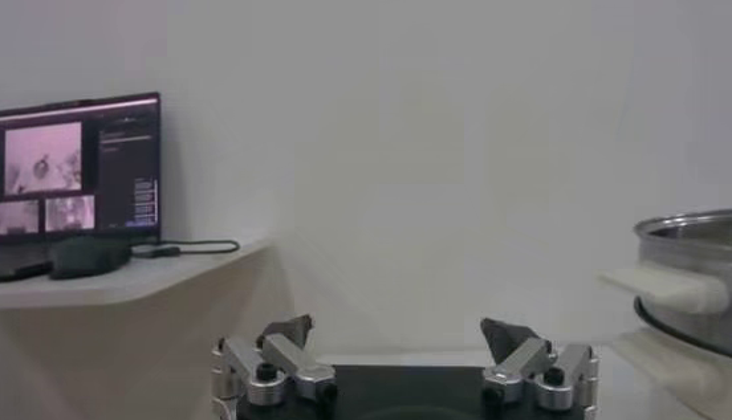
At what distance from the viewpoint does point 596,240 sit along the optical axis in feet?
2.116

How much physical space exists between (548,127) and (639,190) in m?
0.163

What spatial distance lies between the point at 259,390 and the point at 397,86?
24.02 inches

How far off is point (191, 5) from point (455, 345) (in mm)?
720

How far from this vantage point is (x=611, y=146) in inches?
25.09

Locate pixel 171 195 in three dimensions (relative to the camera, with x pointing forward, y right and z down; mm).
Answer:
(775, -340, -25)

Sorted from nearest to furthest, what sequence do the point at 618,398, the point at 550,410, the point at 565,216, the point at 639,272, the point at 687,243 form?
the point at 550,410 < the point at 687,243 < the point at 639,272 < the point at 618,398 < the point at 565,216

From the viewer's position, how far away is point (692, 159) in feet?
2.025

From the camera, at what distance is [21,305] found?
0.424 meters

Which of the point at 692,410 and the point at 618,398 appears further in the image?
the point at 618,398

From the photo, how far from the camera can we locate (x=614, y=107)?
63.5 cm

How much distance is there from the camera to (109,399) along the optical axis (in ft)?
2.671

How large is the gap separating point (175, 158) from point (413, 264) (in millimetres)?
450

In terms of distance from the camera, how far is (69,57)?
806 mm

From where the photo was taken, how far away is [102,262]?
0.484m

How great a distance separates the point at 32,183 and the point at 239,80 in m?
0.411

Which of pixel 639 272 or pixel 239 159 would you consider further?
pixel 239 159

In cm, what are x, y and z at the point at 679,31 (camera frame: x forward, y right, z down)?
(61.7, 45.7, -26.0)

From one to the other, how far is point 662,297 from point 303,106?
582 mm

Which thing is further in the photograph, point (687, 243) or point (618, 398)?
point (618, 398)

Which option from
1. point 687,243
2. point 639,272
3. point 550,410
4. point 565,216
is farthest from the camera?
point 565,216

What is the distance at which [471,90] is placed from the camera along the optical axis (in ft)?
2.208

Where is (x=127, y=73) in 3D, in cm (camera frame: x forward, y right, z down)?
(78.4, -42.0, -24.0)
